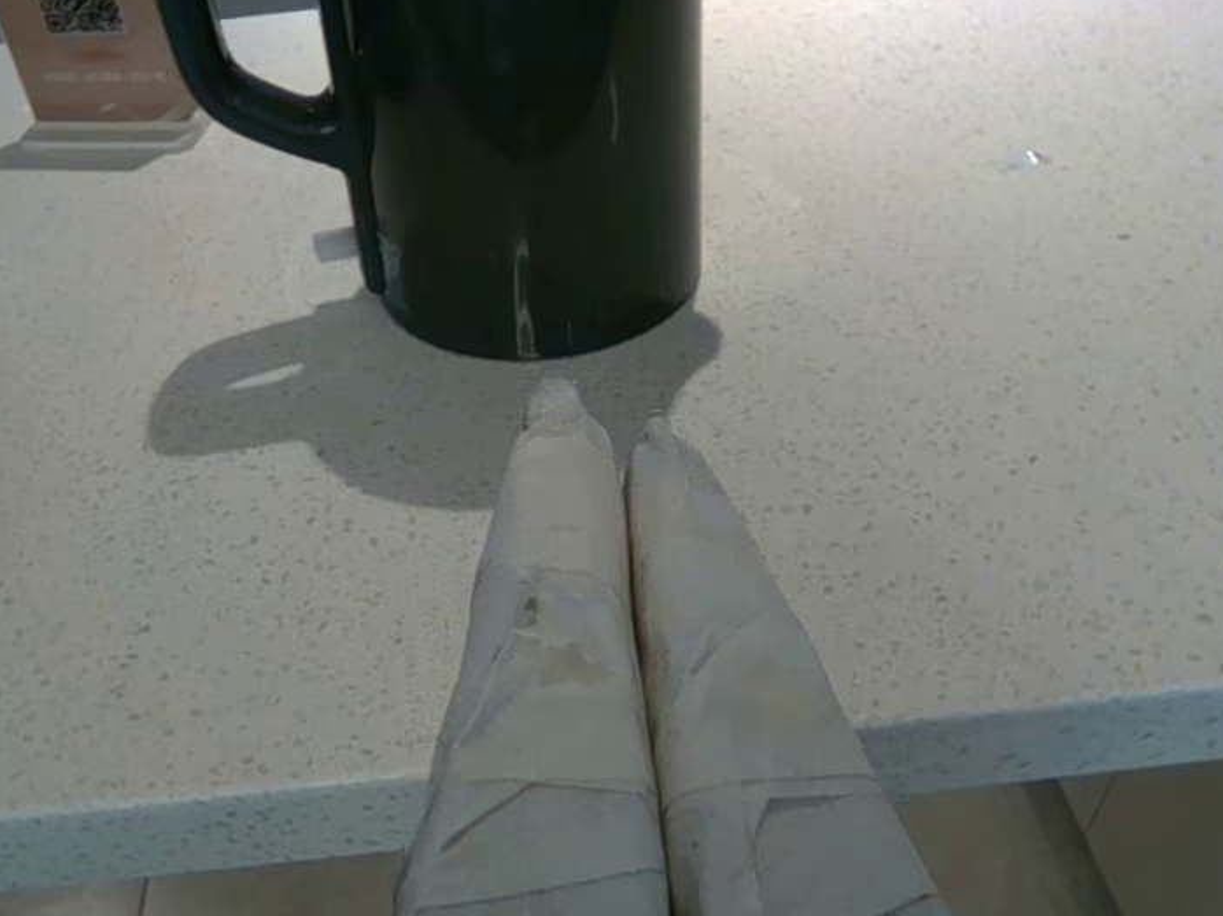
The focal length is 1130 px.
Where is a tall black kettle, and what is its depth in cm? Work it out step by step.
Location: (505, 119)
Opposite edges: (237, 133), (698, 133)
Apparent span = 698 - 237 = 461 px
Physical span ~ 16.9 cm
Distance = focal length * physical span / apparent span = 1130 * 16.9 / 461 = 41.4 cm
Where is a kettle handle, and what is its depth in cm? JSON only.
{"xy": [311, 128], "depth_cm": 41.7}
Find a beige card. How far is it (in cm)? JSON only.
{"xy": [62, 18], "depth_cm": 57.9}
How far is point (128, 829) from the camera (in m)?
0.317
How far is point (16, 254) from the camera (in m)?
0.533
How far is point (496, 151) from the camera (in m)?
0.387
